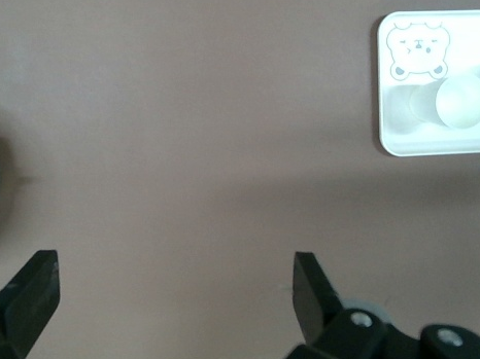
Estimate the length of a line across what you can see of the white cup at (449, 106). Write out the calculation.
Actual span ~ 6.7 cm
Opposite edges: (449, 77), (449, 127)
Span in the image = 127 - 77 = 50 px
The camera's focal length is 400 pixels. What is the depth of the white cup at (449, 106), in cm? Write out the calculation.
Depth = focal length * actual span / span in the image = 400 * 6.7 / 50 = 53.6 cm
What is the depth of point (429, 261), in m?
0.630
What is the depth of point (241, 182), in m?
0.609
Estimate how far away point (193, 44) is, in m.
0.599
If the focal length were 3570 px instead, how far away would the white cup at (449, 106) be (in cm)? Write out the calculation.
Depth = focal length * actual span / span in the image = 3570 * 6.7 / 50 = 478.4 cm
